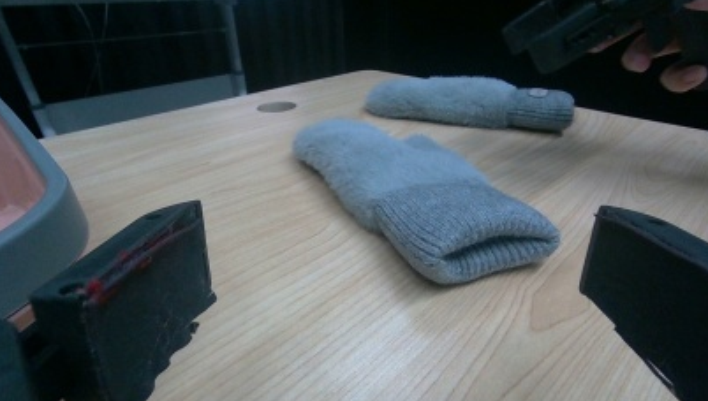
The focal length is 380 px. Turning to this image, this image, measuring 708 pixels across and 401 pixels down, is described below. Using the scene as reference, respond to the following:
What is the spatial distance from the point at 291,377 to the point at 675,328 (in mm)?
126

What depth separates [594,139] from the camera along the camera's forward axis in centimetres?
36.6

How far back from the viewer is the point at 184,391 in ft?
0.476

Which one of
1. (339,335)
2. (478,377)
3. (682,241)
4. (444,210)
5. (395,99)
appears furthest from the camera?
(395,99)

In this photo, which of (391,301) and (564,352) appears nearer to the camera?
(564,352)

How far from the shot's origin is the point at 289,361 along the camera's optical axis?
6.15 inches

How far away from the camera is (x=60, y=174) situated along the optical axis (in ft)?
0.360

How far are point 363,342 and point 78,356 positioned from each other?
0.124 meters

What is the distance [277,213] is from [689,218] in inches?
10.54

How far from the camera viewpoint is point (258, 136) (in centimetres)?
39.5

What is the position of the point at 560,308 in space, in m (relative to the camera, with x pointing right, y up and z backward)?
(0.097, -0.051, -0.177)

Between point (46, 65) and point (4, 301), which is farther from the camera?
point (46, 65)

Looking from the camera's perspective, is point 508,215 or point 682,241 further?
point 508,215

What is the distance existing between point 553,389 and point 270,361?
11.1 cm

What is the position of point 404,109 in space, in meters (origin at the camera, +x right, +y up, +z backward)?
(0.056, 0.100, -0.423)

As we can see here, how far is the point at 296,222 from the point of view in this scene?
25.0 cm

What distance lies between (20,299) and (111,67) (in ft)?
3.819

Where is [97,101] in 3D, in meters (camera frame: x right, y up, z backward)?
(-0.651, 0.253, -0.976)

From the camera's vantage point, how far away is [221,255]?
220 millimetres

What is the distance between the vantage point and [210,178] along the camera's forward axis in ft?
1.021

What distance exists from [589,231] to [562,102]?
189 mm

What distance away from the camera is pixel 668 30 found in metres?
0.220

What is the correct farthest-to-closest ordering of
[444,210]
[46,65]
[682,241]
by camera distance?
[46,65] > [444,210] > [682,241]
